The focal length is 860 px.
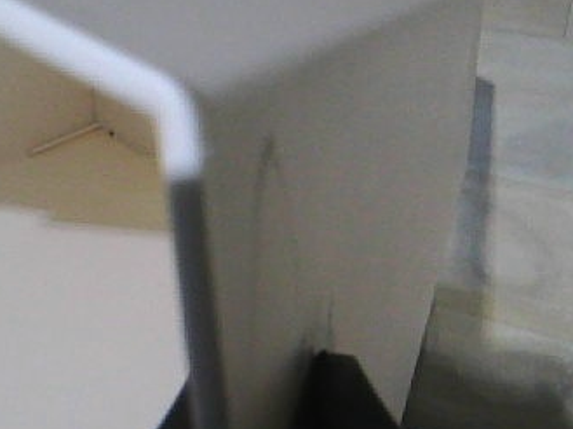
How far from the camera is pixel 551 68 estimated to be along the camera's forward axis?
29.52 inches

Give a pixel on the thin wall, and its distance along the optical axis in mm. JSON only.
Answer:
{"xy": [305, 126], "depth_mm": 110}

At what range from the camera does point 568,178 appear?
0.75 metres

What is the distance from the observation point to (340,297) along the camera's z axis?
15.0cm

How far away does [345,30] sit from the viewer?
12.8 cm

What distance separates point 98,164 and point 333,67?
43.3 cm

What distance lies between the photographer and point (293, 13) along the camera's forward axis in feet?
0.42

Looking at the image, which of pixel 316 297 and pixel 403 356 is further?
pixel 403 356

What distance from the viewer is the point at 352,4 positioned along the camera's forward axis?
151 millimetres

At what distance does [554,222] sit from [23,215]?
1.569 feet

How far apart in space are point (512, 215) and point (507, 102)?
3.95 inches

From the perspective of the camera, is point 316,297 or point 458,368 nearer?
point 316,297

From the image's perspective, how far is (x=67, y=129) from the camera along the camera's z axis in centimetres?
54.8

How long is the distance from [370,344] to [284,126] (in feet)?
0.31

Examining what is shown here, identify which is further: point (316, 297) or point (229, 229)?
point (316, 297)

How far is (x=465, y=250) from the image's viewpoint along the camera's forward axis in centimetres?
79.1

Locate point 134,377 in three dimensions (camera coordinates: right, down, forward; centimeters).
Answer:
(-5.8, 6.3, 33.4)

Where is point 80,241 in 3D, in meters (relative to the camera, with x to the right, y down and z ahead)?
(-0.104, 0.014, 0.439)
